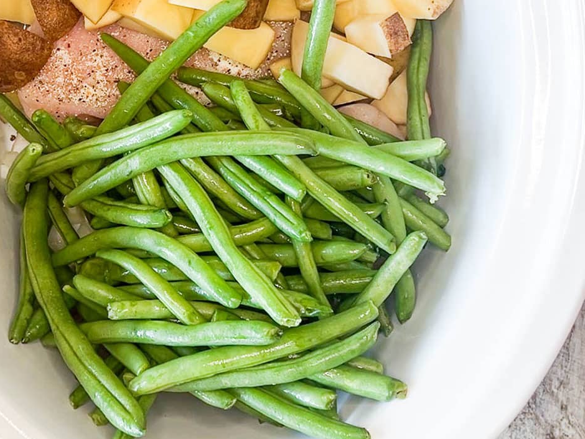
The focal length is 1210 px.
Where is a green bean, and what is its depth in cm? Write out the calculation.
Pixel: (68, 328)
Opposite edges: (27, 193), (131, 433)
Apparent size = √((131 − 27)² + (433 − 193)²) = 262 px
Physical size ≈ 9.1 cm
Distance from the camera = focal length × physical size ÷ apparent size = 1210 × 9.1 ÷ 262 = 42.0 cm
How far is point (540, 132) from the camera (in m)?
0.401
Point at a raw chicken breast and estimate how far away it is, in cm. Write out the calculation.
Pixel: (101, 70)
Opposite edges: (18, 90), (289, 39)
Apparent size = √((289 − 18)² + (90 − 39)²) = 276 px
Physical size ≈ 10.3 cm
Distance from the camera = focal length × physical size ÷ apparent size = 1210 × 10.3 ÷ 276 = 45.2 cm
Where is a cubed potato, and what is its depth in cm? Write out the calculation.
Pixel: (345, 63)
Opposite edges: (292, 38), (387, 84)
Apparent size = √((387 − 292)² + (84 − 38)²) = 106 px
Physical size ≈ 3.9 cm
Distance from the camera = focal length × physical size ÷ apparent size = 1210 × 3.9 ÷ 106 = 44.5 cm
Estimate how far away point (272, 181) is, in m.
0.413
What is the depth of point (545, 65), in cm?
40.1
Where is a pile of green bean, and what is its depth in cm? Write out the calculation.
Pixel: (222, 237)
Opposite edges: (16, 304), (437, 174)
Apparent size = √((437 − 16)² + (304 − 174)²) = 441 px
Physical size ≈ 15.2 cm
Distance from the camera = focal length × physical size ÷ apparent size = 1210 × 15.2 ÷ 441 = 41.7 cm
